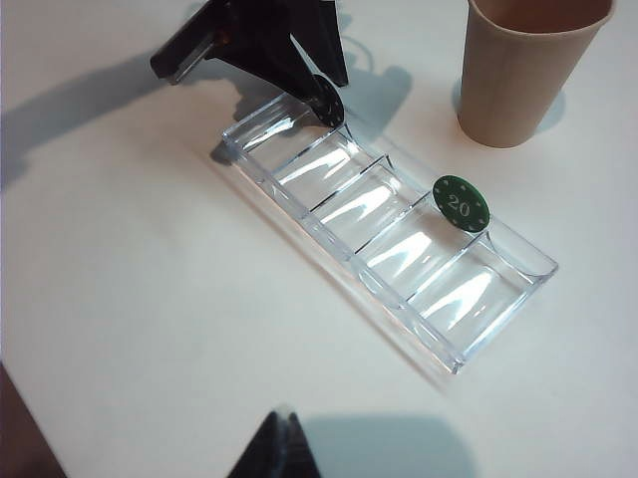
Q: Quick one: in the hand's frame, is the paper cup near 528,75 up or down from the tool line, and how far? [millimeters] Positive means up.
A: +27
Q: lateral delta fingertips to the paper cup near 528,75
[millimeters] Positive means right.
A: +118
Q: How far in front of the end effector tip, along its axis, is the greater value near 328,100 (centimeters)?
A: 24.5
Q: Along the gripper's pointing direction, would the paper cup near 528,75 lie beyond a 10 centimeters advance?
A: Yep.
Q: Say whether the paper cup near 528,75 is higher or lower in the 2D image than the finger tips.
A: Higher.
